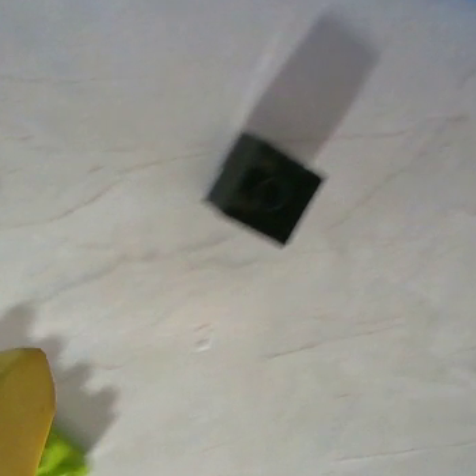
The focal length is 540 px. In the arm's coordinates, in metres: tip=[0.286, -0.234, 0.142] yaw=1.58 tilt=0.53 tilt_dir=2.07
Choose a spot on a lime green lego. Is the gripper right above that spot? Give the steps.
Lime green lego: at (61, 469)
Going straight down, the gripper lands at: (119, 209)
Offset right in the image ≈ -0.030 m
Offset up in the image ≈ -0.098 m
Image right, in the arm's axes = (cos(yaw), sin(yaw)) = (cos(1.58), sin(1.58)) = (-0.009, 1.000)
Image up, in the arm's axes = (-sin(yaw), cos(yaw)) = (-1.000, -0.009)
Move = offset right × image right + offset up × image up = -0.030 × (-0.009, 1.000) + (-0.098) × (-1.000, -0.009) = (0.098, -0.029) m
Goal = tip + move = (0.286, -0.234) + (0.098, -0.029) = (0.384, -0.263) m
Distance to move = √(0.098² + (-0.029)²) = 0.102 m
Lined up (within 0.02 m)? 0.102 ≥ 0.02, so no
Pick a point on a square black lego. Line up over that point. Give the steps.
Square black lego: at (264, 188)
Going straight down, the gripper lands at: (119, 209)
Offset right in the image ≈ 0.048 m
Offset up in the image ≈ 0.008 m
Image right, in the arm's axes = (cos(yaw), sin(yaw)) = (cos(1.58), sin(1.58)) = (-0.009, 1.000)
Image up, in the arm's axes = (-sin(yaw), cos(yaw)) = (-1.000, -0.009)
Move = offset right × image right + offset up × image up = 0.048 × (-0.009, 1.000) + 0.008 × (-1.000, -0.009) = (-0.008, 0.048) m
Goal = tip + move = (0.286, -0.234) + (-0.008, 0.048) = (0.278, -0.186) m
Distance to move = √((-0.008)² + 0.048²) = 0.049 m
Already lined up (within 0.02 m)? 0.049 ≥ 0.02, so no
